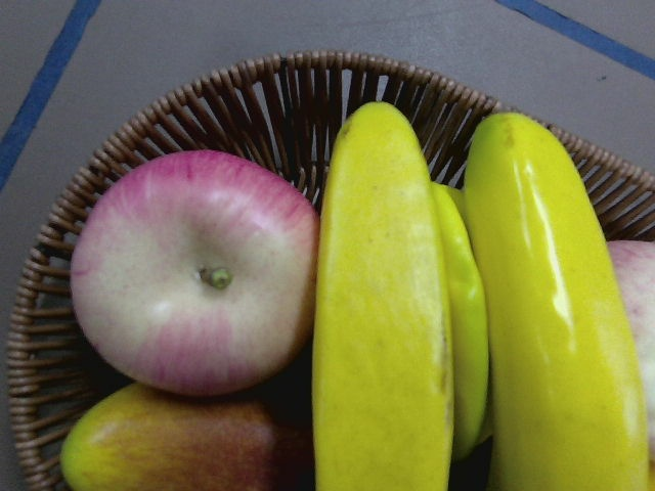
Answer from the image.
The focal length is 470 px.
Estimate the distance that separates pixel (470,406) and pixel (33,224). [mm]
192 mm
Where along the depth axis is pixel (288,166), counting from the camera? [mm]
207 mm
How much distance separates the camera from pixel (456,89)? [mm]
185 mm
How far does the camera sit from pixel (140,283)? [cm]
13.1 cm
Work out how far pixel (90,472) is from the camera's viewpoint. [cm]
14.5 cm
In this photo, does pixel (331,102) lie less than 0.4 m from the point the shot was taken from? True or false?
true
